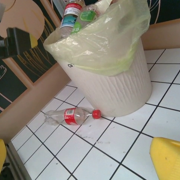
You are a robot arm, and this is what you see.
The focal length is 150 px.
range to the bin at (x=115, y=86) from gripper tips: 32.2 centimetres
